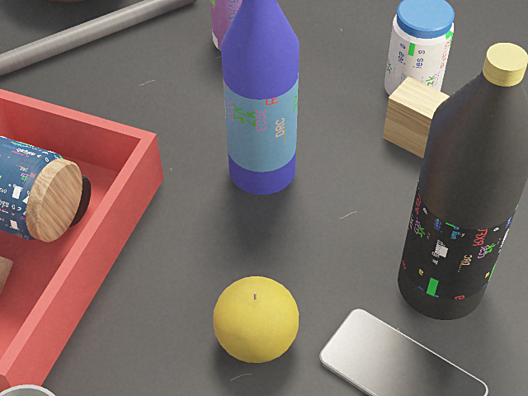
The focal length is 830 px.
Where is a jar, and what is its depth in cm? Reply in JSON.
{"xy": [419, 43], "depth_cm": 92.6}
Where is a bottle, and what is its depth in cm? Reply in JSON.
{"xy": [468, 189], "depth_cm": 66.6}
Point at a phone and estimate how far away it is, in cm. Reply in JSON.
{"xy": [392, 362], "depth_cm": 78.9}
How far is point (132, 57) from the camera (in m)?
1.067
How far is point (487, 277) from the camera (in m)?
0.790
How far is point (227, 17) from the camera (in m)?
1.010
